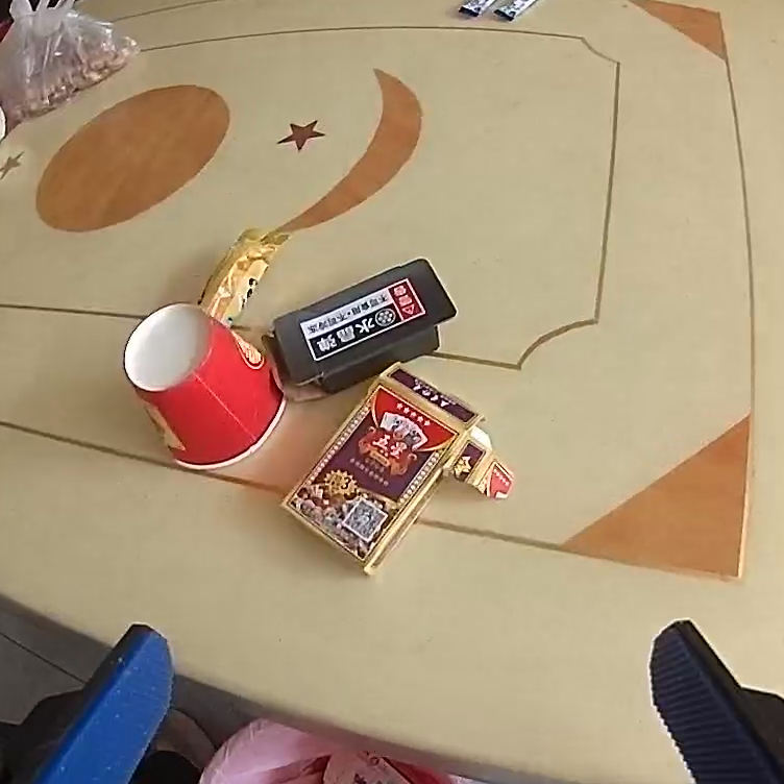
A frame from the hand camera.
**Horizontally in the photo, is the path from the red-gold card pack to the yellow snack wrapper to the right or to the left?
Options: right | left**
left

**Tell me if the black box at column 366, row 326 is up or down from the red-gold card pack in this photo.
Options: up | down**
up

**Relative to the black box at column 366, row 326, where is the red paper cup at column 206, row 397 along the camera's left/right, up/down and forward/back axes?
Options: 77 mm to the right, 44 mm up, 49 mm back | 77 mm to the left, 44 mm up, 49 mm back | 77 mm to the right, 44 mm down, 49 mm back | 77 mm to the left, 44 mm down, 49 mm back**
77 mm to the left, 44 mm down, 49 mm back

